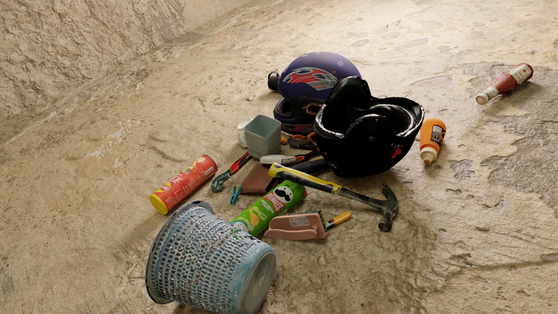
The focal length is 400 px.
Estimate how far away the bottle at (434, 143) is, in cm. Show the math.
Edges: (438, 118), (424, 164)
Actual size parallel to the image plane ≈ 12.5 cm
Size in pixels = √((438 − 424)² + (164 − 118)²) = 48 px
Distance from the camera = focal length × actual size / size in pixels = 400 × 12.5 / 48 = 104.2 cm
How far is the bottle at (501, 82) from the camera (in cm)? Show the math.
Edges: (477, 102), (531, 66)
Actual size parallel to the image plane ≈ 19.2 cm
Size in pixels = √((531 − 477)² + (102 − 66)²) = 65 px
Distance from the camera = focal length × actual size / size in pixels = 400 × 19.2 / 65 = 118.2 cm
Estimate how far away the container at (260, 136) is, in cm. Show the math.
Edges: (259, 114), (259, 158)
Actual size parallel to the image plane ≈ 13.6 cm
Size in pixels = 158 − 114 = 44 px
Distance from the camera = focal length × actual size / size in pixels = 400 × 13.6 / 44 = 123.6 cm
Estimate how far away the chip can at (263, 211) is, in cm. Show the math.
Edges: (241, 230), (300, 185)
Actual size parallel to the image plane ≈ 18.6 cm
Size in pixels = √((300 − 241)² + (230 − 185)²) = 74 px
Distance from the camera = focal length × actual size / size in pixels = 400 × 18.6 / 74 = 100.5 cm
